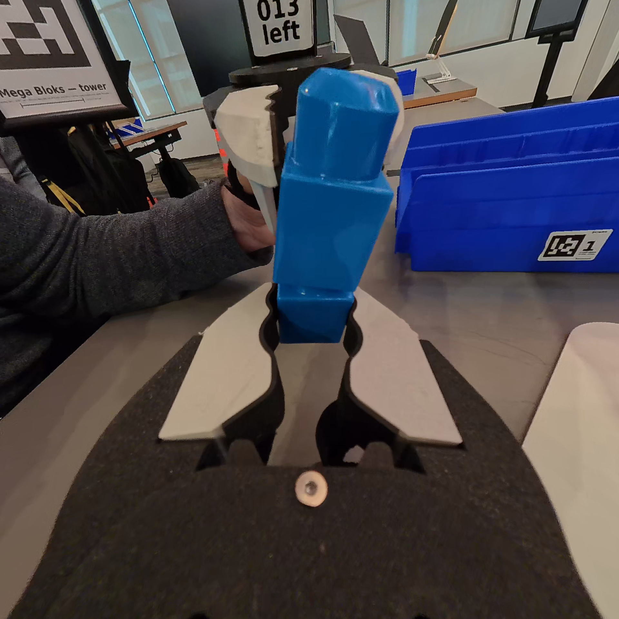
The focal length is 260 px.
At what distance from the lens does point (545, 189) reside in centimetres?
19.7

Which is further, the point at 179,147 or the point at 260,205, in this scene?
the point at 179,147

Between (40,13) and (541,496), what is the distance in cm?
84.5

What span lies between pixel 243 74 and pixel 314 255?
128 mm

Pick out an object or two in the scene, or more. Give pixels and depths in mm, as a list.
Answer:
- grey counter (469,318): 227 mm
- blue bin (502,207): 214 mm

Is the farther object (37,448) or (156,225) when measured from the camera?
(156,225)

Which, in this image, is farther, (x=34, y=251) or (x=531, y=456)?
(x=34, y=251)

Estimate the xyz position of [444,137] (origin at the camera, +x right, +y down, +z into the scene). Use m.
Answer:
(0.183, -0.234, 0.352)

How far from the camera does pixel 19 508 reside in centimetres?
17.2

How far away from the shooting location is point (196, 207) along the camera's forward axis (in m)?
0.27

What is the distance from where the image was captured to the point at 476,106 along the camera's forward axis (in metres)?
1.10

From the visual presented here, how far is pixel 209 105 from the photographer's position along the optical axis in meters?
0.12

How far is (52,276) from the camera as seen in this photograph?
0.917 ft

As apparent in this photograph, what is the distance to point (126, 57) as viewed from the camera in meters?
4.30

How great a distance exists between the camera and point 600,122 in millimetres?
305

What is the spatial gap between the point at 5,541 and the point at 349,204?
276mm

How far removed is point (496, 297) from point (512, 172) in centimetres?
10.4

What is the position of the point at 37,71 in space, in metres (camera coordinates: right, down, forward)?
(-0.491, -0.430, 0.469)
